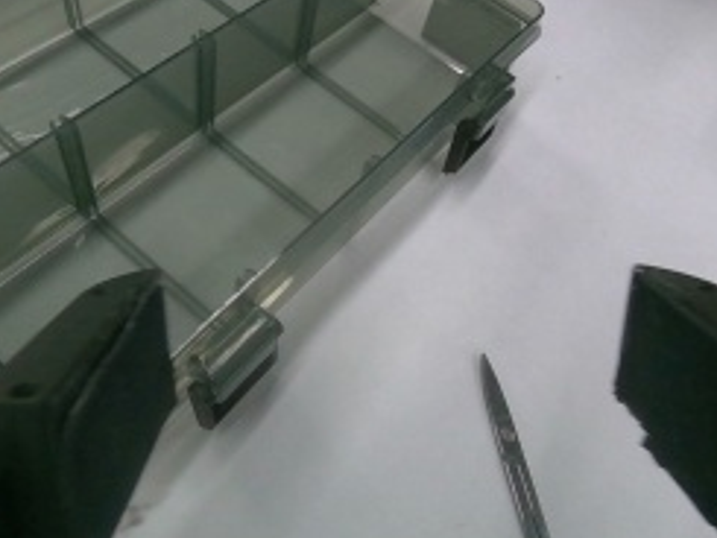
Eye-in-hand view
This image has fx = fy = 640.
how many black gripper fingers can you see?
Two
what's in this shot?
A see-through grey-green plastic box with compartments sits on a white surface near a pointed metal tool with a pivot, likely closed scissors, with dark gripper fingers at the left and right edges.
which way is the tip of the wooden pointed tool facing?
It's metal, not wood; tip faces up, away from the bottom edge
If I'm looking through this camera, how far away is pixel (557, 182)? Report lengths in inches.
9.3 inches
